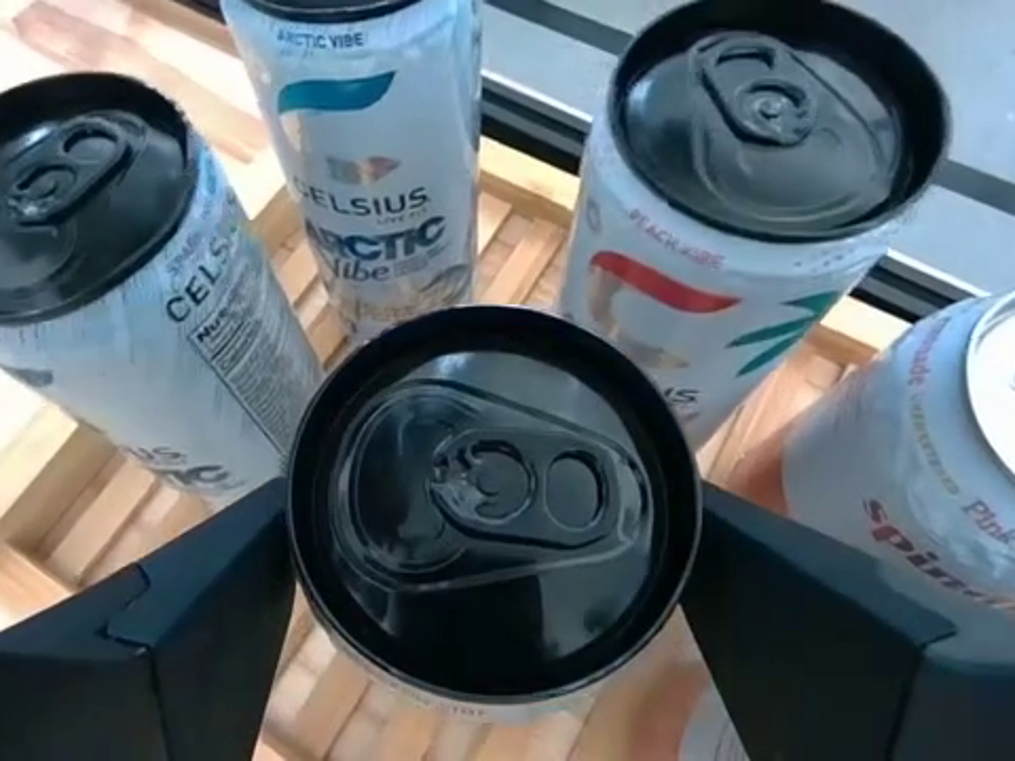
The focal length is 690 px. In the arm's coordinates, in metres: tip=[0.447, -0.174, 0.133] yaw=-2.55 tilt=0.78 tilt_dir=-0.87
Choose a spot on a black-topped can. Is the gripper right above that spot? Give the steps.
Black-topped can: at (309, 497)
Spot straight below the gripper: (491, 502)
Gap right in the image: about -0.026 m
Gap up in the image: about -0.002 m
Image right, in the arm's axes = (cos(yaw), sin(yaw)) = (cos(-2.55), sin(-2.55)) = (-0.830, -0.558)
Image up, in the arm's axes = (-sin(yaw), cos(yaw)) = (0.558, -0.830)
Move = gap right * image right + gap up * image up = -0.026 * (-0.830, -0.558) + (-0.002) * (0.558, -0.830) = (0.020, 0.016) m
New position = tip + move = (0.447, -0.174) + (0.020, 0.016) = (0.467, -0.158) m
Length of the move = sqrt(0.020^2 + 0.016^2) = 0.026 m
Lined up (within 0.02 m)? 0.026 >= 0.02, so no
